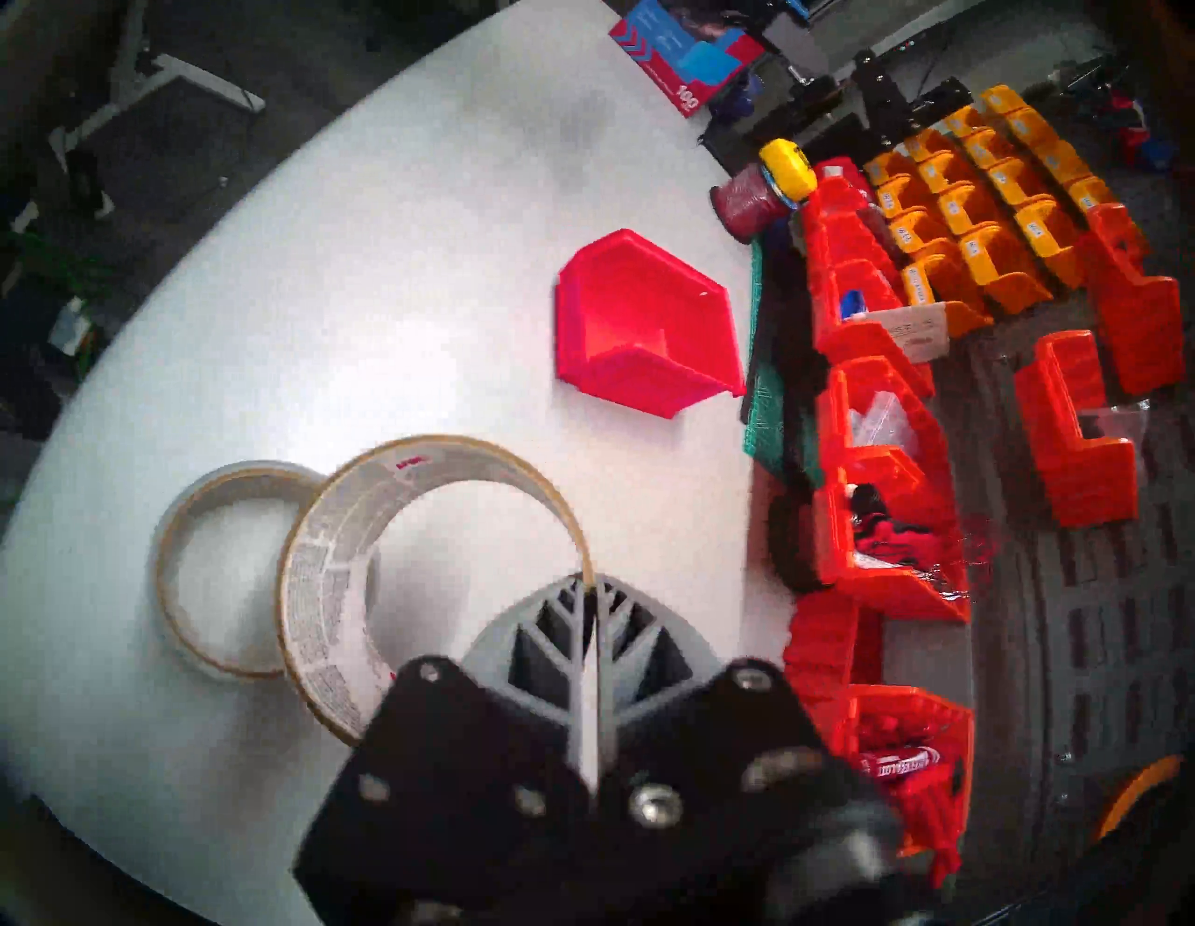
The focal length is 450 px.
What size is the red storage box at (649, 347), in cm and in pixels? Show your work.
True size ≈ 13.6 cm
Opposite edges: (648, 241), (650, 413)
Size in the image = √((650 − 648)² + (413 − 241)²) = 172 px
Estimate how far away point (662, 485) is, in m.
0.386
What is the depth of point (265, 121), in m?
1.099
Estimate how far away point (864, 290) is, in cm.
47.8
